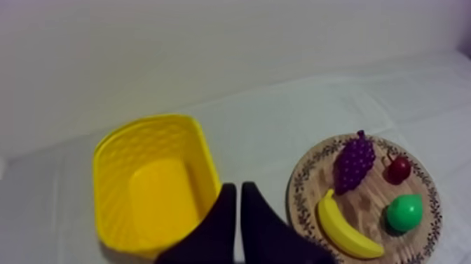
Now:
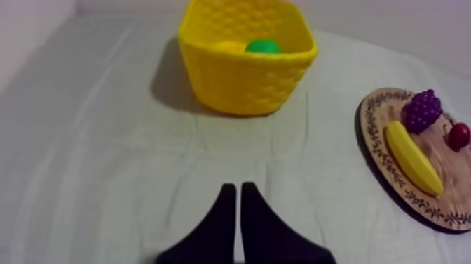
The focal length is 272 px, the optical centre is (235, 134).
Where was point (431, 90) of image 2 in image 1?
[361, 132]
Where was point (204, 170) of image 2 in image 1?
out of view
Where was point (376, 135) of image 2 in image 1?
[308, 220]
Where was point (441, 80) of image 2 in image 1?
[373, 86]
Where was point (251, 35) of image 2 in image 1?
[164, 150]
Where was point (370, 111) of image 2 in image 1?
[298, 193]
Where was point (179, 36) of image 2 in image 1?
[98, 233]
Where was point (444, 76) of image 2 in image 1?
[375, 78]
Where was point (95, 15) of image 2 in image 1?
[22, 159]
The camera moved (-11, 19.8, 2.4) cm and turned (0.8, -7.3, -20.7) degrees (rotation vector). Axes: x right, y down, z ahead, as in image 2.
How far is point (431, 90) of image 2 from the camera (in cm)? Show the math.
Same point in image 1: (361, 132)
Lens distortion: too large to triangulate
Depth ≈ 44.7 cm
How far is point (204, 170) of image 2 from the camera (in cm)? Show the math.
Same point in image 1: out of view, so can't triangulate
Depth ≈ 32.8 cm
